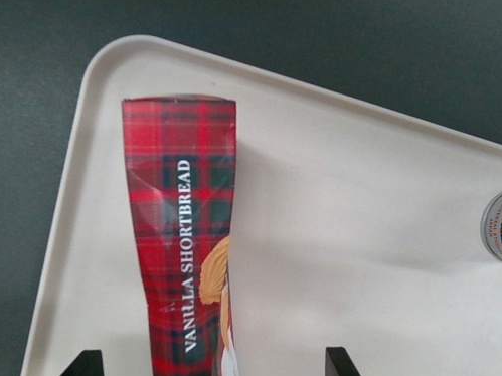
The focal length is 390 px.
| TCP line-up move for the long red tartan cookie box at pixel <182, 271> | left 0.8 cm and up 4.0 cm |
| the long red tartan cookie box at pixel <182, 271> depth value | 13.7 cm |
